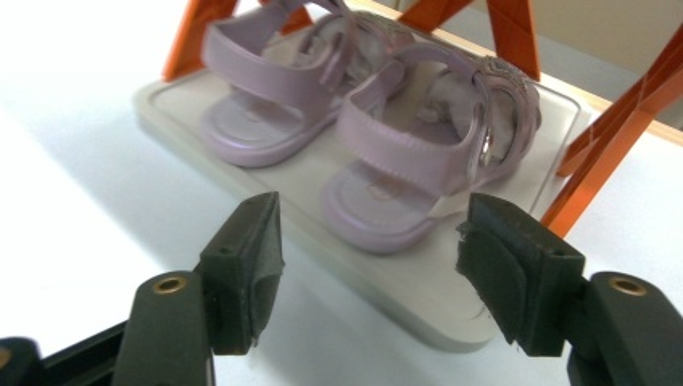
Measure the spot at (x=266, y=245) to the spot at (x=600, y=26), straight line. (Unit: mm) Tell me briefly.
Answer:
Measured point to point, the spot at (x=266, y=245) and the spot at (x=600, y=26) are 1592 mm apart.
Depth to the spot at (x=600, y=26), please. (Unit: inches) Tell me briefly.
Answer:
The distance between the lens and the spot at (x=600, y=26) is 48 in.
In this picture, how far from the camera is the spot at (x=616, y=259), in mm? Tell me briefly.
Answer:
Relative to the camera, the spot at (x=616, y=259) sits at a depth of 194 mm.
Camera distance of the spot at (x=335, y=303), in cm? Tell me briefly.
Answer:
In this image, the depth of the spot at (x=335, y=303) is roughly 16 cm.
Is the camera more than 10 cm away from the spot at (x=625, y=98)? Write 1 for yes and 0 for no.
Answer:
1
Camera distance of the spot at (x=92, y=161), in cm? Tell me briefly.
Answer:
In this image, the depth of the spot at (x=92, y=161) is roughly 19 cm.
